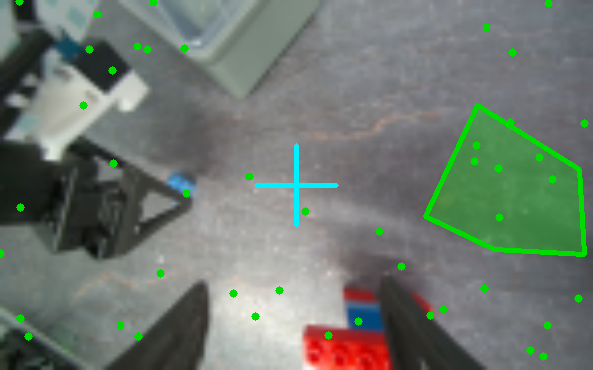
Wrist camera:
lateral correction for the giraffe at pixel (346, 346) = Right 35 mm.
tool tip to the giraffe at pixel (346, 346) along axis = 14 mm.
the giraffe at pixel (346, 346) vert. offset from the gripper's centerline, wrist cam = Down 64 mm.
